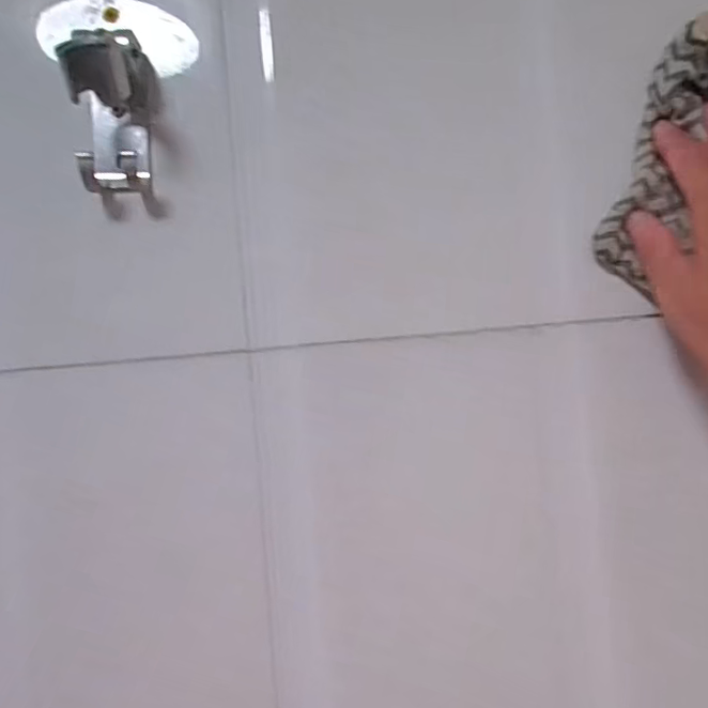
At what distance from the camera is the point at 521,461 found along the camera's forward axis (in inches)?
13.24

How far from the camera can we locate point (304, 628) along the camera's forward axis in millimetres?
326

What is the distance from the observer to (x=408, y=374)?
33.8cm

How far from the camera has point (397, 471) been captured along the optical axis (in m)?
0.340

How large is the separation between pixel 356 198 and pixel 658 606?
0.274 meters

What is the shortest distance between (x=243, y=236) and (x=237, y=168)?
38mm

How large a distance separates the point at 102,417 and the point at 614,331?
0.946 ft

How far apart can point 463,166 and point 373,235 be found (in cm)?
6.4

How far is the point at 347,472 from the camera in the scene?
0.336 metres

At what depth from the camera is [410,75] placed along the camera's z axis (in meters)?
0.348

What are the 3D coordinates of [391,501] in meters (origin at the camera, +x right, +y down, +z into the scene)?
(0.021, 0.081, 0.339)

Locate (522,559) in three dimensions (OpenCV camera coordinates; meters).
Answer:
(0.091, 0.112, 0.333)

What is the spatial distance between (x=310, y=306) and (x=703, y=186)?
0.663 feet

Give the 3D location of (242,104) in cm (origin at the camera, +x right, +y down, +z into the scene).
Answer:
(-6.1, -13.7, 33.7)

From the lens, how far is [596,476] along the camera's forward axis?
0.330 metres

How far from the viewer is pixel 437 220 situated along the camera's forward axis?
13.76 inches

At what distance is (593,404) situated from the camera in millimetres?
329

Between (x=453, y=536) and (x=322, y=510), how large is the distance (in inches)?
2.92
